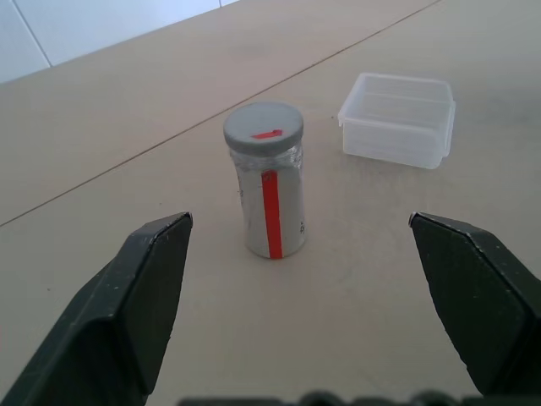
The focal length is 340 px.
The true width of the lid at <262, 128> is two inches.
